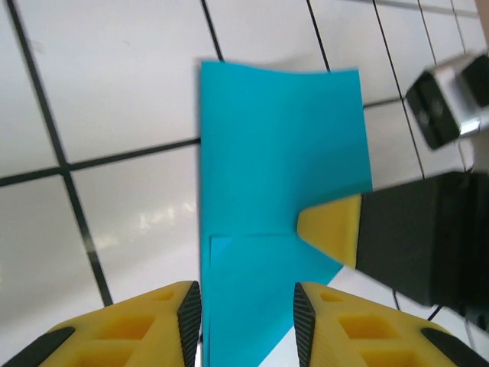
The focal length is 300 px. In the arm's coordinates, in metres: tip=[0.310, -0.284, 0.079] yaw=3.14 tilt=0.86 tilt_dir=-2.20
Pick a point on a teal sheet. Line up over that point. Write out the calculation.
Teal sheet: at (275, 160)
Spot straight below the gripper: (168, 276)
Error right in the image: about 0.064 m
Error up in the image: about 0.067 m
Image right, in the arm's axes = (cos(yaw), sin(yaw)) = (cos(3.14), sin(3.14)) = (-1.000, 0.002)
Image up, in the arm's axes = (-sin(yaw), cos(yaw)) = (-0.002, -1.000)
Move = error right * image right + error up * image up = 0.064 * (-1.000, 0.002) + 0.067 * (-0.002, -1.000) = (-0.064, -0.067) m
New position = tip + move = (0.310, -0.284) + (-0.064, -0.067) = (0.246, -0.351) m
Length of the move = sqrt((-0.064)^2 + (-0.067)^2) = 0.093 m
Lined up to begin with (within 0.02 m)? 0.093 >= 0.02, so no
